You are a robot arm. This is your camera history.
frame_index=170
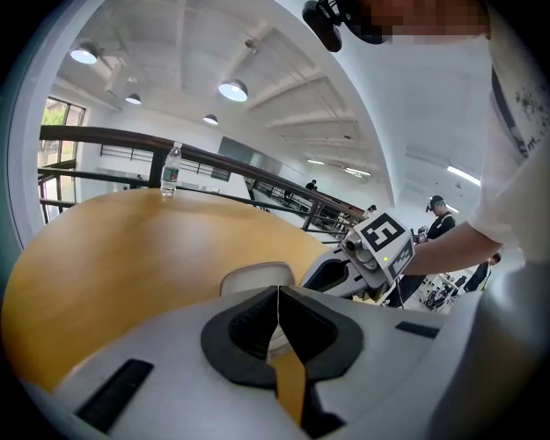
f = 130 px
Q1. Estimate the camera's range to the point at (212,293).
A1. I'd estimate 0.20m.

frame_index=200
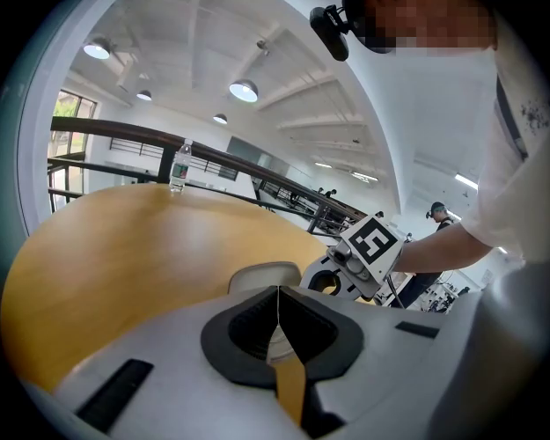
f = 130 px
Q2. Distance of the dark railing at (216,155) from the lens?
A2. Around 0.63m.

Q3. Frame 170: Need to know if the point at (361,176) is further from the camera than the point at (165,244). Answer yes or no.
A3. yes

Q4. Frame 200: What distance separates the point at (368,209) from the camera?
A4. Looks like 5.20m.

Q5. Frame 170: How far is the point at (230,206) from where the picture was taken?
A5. Estimated at 0.65m.

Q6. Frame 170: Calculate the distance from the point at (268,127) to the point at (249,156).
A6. Estimated: 1.64m.

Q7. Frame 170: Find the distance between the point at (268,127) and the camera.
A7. The depth is 5.44m.

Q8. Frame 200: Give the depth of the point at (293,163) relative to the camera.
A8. The point at (293,163) sits about 6.66m away.

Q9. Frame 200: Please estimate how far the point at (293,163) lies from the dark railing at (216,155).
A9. approx 6.71m

